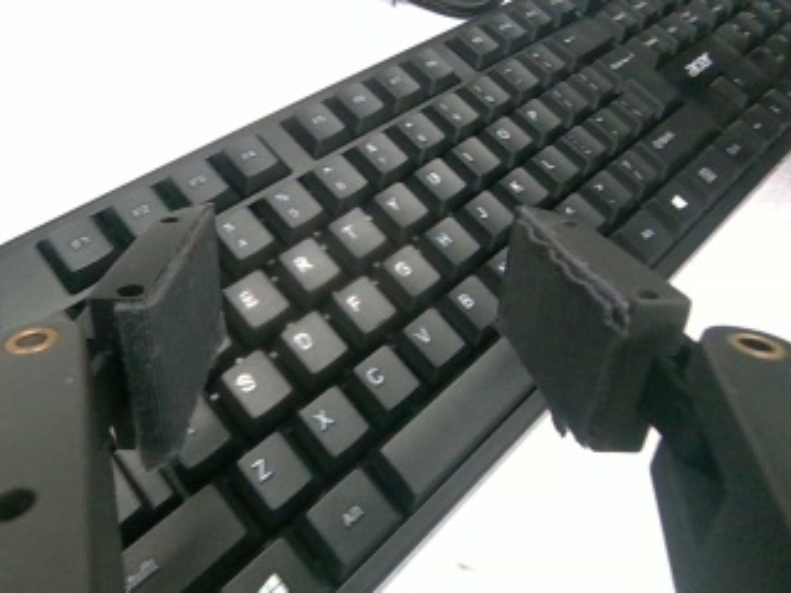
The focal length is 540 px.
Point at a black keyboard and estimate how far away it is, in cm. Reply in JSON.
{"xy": [611, 112], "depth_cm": 20.8}
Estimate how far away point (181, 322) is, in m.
0.089
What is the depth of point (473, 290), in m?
0.159
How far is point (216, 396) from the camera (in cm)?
13.5
